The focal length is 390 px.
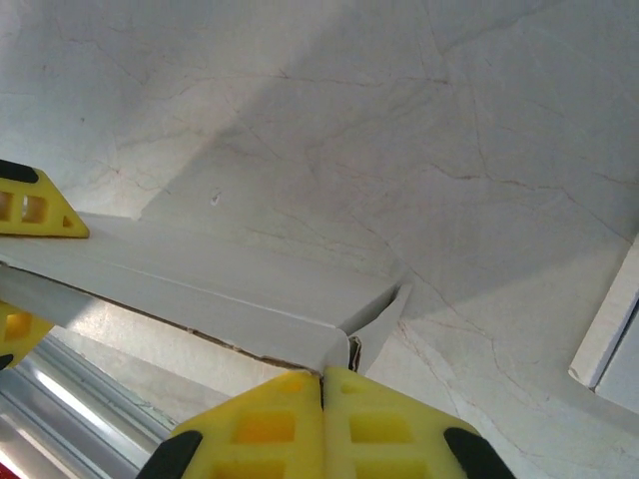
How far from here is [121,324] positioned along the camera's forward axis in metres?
0.10

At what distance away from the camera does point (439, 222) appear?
0.718 ft

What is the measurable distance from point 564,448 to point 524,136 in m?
0.16

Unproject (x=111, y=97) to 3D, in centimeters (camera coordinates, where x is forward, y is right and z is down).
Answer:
(29.4, -15.4, -10.8)

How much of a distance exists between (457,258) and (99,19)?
1.020ft

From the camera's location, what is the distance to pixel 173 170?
277mm

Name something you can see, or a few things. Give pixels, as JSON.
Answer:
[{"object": "box", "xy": [250, 289]}]

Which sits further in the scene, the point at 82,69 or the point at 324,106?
the point at 82,69

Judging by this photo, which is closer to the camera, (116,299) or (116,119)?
(116,299)

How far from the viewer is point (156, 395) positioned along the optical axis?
289mm

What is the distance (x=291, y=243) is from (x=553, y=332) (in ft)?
0.51

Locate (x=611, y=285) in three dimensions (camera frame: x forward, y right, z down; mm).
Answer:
(193, 147, 22)

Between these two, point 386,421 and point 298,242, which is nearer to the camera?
point 386,421

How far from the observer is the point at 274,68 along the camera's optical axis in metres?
0.25

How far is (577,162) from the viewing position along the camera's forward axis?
0.641 feet

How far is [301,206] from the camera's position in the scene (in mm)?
246

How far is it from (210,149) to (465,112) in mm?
163

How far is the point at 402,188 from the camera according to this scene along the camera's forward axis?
225mm
